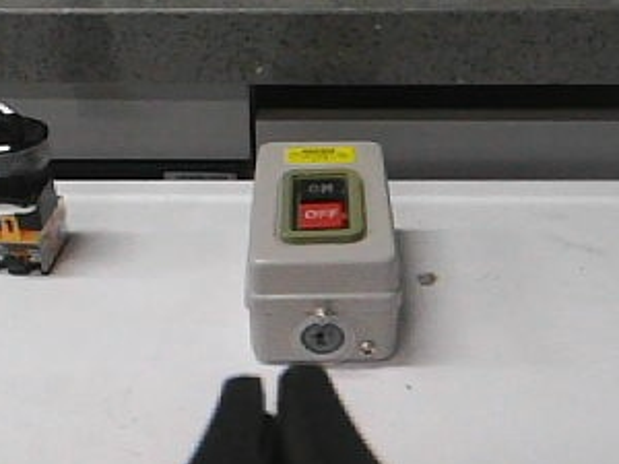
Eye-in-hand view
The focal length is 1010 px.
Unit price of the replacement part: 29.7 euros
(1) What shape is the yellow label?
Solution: A thin rectangle
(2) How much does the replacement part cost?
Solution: 29.7 euros
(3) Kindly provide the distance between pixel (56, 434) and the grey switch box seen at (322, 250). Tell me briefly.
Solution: Close to 11.8 cm.
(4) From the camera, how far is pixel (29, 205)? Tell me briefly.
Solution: 43.5 cm.
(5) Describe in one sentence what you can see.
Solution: A grey switch box with black ON and red OFF buttons sits on a white surface, with a dark object partly in view at the left and the dark tips of a gripper at the bottom.
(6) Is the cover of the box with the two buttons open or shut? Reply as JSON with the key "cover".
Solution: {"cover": "shut"}
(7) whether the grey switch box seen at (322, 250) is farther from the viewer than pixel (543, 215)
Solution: No.
